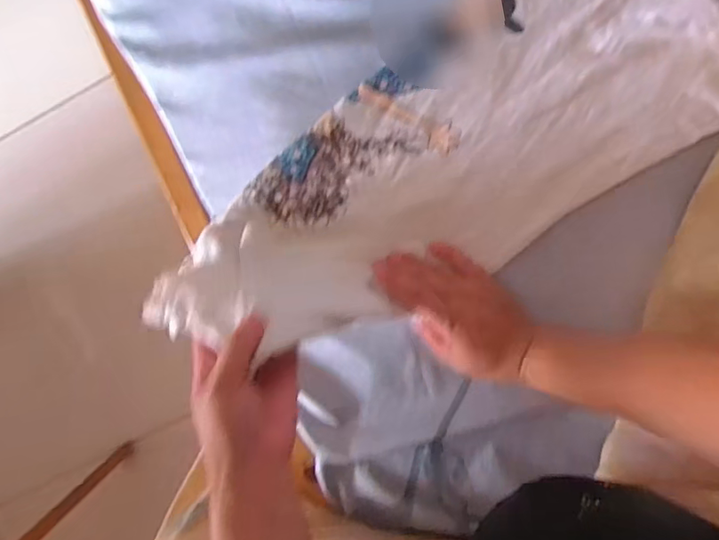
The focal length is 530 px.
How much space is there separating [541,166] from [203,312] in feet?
1.044

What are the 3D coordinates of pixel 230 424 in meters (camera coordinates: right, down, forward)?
(-0.084, 0.099, 0.372)

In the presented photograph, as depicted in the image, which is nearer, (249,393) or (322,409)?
(249,393)

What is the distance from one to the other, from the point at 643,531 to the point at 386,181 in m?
0.388

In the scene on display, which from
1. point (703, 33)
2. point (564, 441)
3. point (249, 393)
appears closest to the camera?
point (249, 393)

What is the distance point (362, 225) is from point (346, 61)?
0.521 feet

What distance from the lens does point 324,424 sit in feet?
1.758

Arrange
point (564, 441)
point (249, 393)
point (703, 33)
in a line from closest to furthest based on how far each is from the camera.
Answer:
point (249, 393) < point (703, 33) < point (564, 441)

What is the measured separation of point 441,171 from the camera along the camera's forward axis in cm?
49.4

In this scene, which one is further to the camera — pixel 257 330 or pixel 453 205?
pixel 453 205

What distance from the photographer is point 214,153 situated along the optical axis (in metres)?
0.549

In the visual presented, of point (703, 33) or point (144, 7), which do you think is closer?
point (703, 33)

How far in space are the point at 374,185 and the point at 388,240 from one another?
2.14 inches

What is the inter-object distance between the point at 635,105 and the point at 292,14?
1.087 feet

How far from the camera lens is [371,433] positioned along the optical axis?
53.1 centimetres

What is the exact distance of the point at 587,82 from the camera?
45.8 cm

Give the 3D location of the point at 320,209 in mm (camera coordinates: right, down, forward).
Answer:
(-37, -61, 518)

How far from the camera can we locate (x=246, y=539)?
1.203 ft

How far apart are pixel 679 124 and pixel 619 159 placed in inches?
2.36

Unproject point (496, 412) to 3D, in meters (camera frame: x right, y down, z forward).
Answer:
(0.124, 0.125, 0.494)

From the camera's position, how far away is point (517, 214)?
49.1 cm

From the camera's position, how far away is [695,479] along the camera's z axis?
391mm

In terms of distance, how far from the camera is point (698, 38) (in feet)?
1.433
